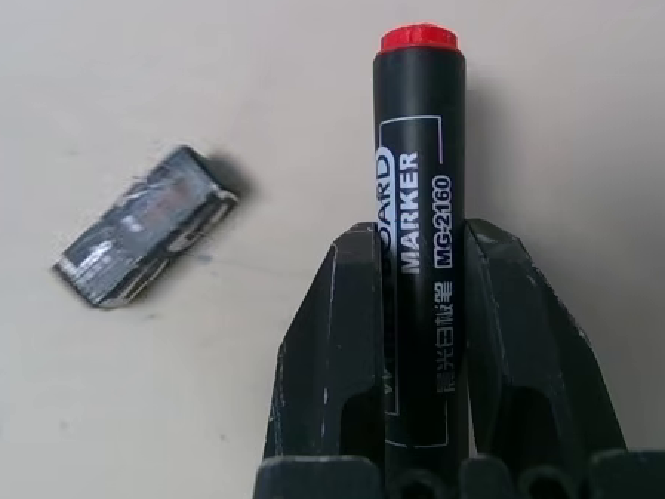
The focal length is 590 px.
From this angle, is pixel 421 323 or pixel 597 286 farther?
pixel 597 286

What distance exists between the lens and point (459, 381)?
0.114m

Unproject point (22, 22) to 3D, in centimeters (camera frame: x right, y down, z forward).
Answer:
(-8.7, -6.4, 16.6)

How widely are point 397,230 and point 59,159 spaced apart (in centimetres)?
10.0

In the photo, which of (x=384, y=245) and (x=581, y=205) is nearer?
(x=384, y=245)

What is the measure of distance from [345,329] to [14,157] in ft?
0.388

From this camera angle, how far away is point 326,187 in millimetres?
152

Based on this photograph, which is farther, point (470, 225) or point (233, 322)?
point (233, 322)

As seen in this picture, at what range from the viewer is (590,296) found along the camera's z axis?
145 mm

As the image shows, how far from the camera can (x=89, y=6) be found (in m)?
0.165

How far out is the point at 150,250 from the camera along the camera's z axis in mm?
145

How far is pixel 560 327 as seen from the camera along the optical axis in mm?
88

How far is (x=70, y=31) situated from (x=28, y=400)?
9.9 centimetres

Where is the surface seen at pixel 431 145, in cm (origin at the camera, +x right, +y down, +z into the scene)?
(1.9, -2.0, 11.0)

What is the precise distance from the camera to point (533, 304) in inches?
3.64

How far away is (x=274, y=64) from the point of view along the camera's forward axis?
0.158 m

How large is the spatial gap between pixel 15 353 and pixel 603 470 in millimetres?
144

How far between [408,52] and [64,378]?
0.116 m

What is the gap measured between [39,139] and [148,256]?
49mm

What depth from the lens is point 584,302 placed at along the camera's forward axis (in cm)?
14.5

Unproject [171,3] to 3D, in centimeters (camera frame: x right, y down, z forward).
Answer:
(-4.5, -6.9, 16.2)
